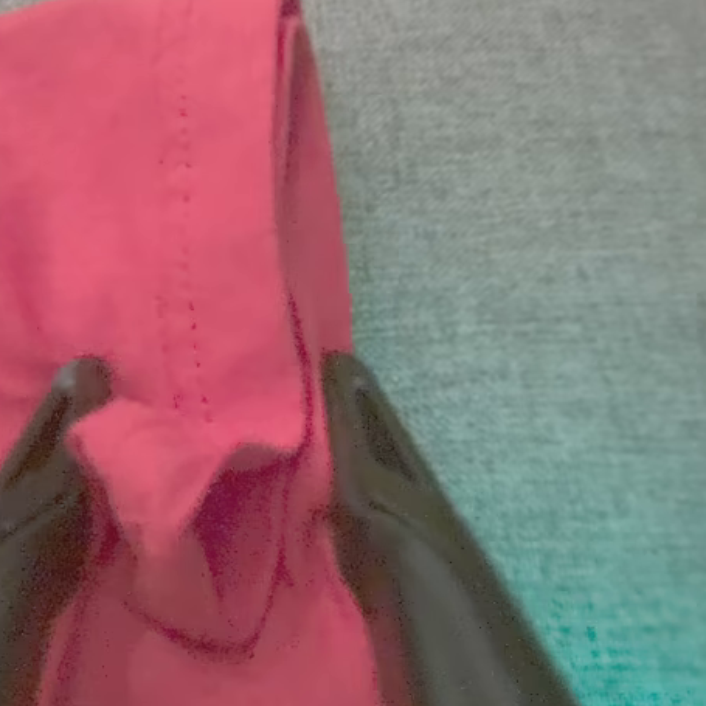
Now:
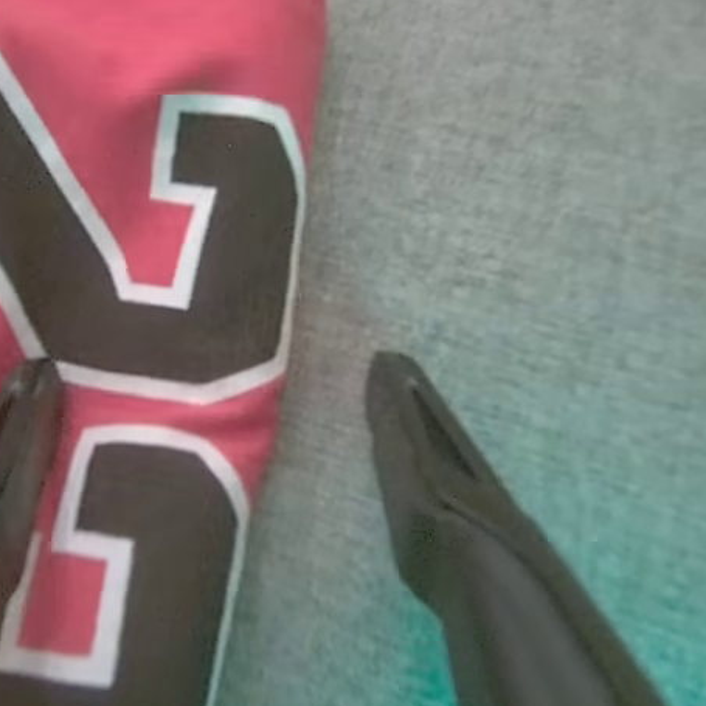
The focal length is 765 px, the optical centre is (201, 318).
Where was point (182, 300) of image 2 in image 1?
moved
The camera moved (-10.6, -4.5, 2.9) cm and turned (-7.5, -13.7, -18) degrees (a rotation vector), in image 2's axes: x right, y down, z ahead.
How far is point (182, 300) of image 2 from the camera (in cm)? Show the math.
In image 1: it moved, so can't triangulate
Depth by eye ≈ 9.8 cm
